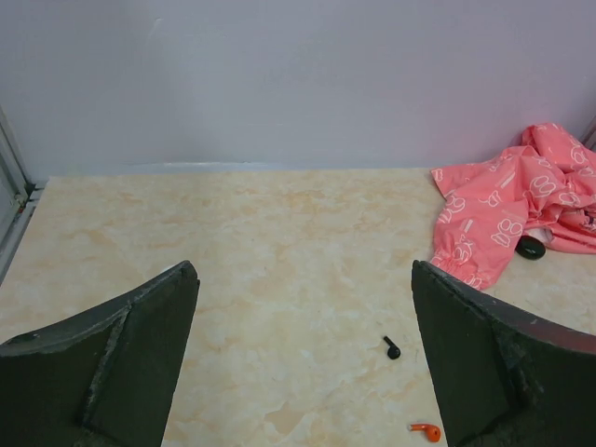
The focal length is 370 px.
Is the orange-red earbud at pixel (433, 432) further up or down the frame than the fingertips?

The orange-red earbud at pixel (433, 432) is further down in the frame.

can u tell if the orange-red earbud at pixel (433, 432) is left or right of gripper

Right, as far as I can tell.

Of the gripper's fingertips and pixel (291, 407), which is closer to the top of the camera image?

The gripper's fingertips are closer to the top edge than pixel (291, 407).

